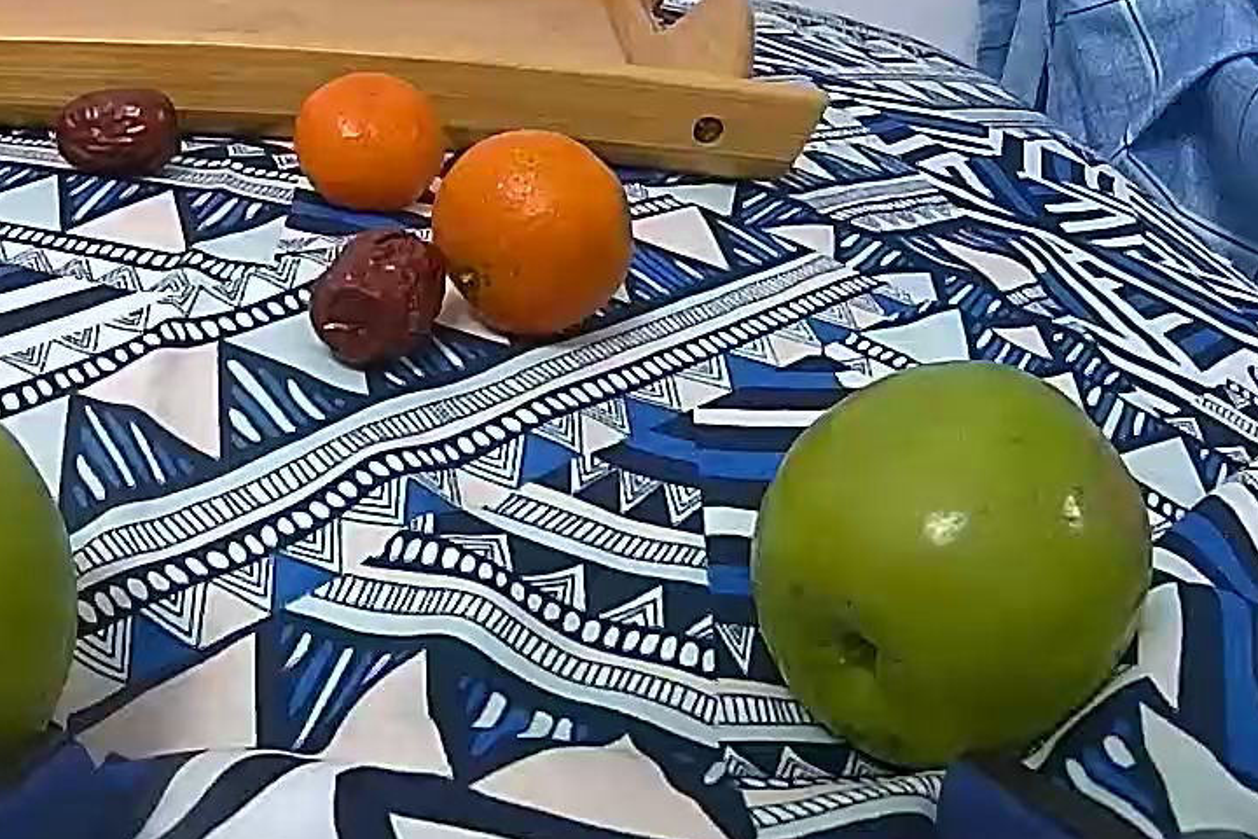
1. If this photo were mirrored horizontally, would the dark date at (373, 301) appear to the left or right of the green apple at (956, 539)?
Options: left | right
right
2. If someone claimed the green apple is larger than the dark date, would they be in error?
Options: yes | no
no
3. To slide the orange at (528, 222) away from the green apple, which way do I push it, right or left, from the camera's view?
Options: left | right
left
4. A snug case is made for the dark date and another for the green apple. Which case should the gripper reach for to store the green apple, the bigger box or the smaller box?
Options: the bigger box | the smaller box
the bigger box
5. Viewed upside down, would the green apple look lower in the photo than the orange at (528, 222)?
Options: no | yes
no
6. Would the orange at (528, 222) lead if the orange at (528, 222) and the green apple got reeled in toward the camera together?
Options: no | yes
no
